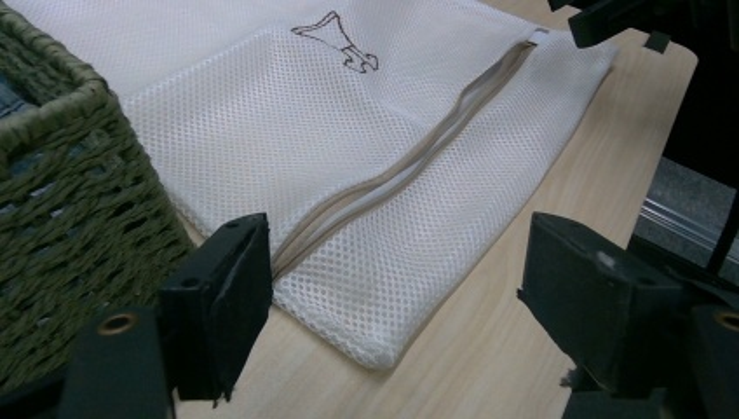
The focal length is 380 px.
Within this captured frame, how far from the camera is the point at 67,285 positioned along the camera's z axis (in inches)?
5.22

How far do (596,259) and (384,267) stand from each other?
5.79 inches

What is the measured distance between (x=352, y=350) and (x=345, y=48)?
0.266 meters

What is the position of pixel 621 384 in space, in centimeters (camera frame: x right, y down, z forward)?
(4.6, 3.2, 6.8)

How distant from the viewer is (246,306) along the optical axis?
0.267 ft

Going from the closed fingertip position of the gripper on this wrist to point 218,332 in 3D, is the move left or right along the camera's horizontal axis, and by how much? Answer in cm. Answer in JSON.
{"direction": "left", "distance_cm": 3.7}

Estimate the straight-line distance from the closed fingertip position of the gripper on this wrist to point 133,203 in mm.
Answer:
102

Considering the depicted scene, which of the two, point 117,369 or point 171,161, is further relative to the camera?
point 171,161

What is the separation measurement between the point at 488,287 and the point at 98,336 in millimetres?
196

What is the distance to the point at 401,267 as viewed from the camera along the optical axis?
0.216 m

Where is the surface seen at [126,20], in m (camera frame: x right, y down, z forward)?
(-0.228, -0.178, 0.352)

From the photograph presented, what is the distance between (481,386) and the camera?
184mm

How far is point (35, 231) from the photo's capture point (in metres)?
0.118

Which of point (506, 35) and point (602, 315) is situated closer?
point (602, 315)

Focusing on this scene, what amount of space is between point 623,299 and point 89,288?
0.545 feet

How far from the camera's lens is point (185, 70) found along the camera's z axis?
0.269 m

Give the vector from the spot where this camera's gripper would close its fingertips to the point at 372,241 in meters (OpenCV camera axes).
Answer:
(-0.008, 0.011, 0.110)

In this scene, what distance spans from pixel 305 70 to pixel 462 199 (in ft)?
0.539

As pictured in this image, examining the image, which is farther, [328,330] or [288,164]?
[288,164]

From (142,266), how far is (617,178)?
0.321 metres

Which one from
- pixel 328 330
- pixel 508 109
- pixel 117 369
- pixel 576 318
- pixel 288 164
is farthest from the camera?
pixel 508 109

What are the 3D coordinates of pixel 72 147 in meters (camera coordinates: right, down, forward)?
(-0.092, -0.019, 0.116)

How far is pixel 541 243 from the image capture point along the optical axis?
90mm

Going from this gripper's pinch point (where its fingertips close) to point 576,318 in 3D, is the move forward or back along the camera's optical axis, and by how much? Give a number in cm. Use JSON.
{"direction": "back", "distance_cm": 3.5}

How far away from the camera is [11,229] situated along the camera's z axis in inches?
4.44

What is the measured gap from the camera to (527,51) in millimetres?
376

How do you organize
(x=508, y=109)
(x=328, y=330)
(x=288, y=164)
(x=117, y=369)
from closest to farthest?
1. (x=117, y=369)
2. (x=328, y=330)
3. (x=288, y=164)
4. (x=508, y=109)
